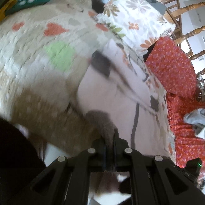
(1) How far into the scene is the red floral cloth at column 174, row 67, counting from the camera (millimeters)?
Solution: 620
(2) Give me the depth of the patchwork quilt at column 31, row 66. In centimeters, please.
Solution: 15
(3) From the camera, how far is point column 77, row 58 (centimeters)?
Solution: 23
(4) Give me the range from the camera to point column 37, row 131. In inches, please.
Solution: 5
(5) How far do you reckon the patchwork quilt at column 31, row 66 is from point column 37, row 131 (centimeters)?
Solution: 12
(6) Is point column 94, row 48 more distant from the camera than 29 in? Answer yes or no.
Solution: no
